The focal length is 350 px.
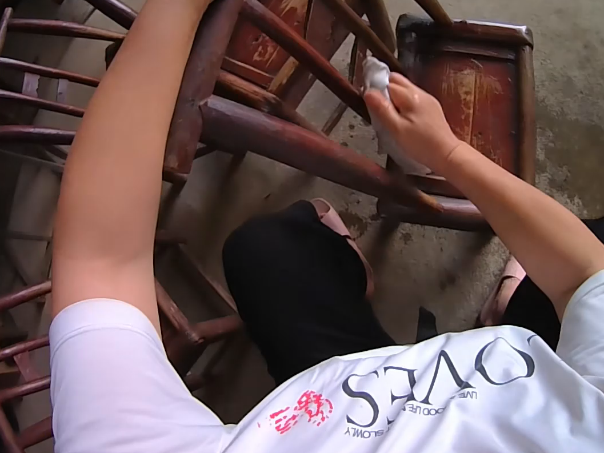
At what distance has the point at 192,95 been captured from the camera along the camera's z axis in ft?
0.784

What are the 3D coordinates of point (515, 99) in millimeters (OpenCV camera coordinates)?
(349, -201, 470)

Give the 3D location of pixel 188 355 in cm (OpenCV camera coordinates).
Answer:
(-23.1, 26.6, 65.8)

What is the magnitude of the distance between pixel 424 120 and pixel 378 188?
0.089 m

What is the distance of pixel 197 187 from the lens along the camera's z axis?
1.017m

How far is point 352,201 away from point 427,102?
50.5 cm

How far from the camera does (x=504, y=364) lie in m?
0.221

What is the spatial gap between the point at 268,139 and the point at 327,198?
0.590 metres

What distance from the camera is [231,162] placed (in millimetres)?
964

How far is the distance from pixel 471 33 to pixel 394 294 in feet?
1.935

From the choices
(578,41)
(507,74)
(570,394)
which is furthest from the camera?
(578,41)

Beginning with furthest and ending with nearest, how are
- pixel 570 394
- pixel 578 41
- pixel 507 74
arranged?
pixel 578 41
pixel 507 74
pixel 570 394

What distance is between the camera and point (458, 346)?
10.37 inches

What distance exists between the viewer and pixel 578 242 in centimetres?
24.8

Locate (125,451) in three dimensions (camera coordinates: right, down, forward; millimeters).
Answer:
(-91, 119, 138)

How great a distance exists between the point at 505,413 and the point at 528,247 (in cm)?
17.8

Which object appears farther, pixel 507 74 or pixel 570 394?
pixel 507 74

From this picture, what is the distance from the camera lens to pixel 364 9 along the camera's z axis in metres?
0.626

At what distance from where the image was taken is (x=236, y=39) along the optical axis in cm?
66.2

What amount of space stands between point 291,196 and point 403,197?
1.667 ft

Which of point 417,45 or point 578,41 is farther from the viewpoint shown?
point 578,41

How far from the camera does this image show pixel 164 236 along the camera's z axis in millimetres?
1019

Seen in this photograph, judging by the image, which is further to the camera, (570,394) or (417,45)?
(417,45)
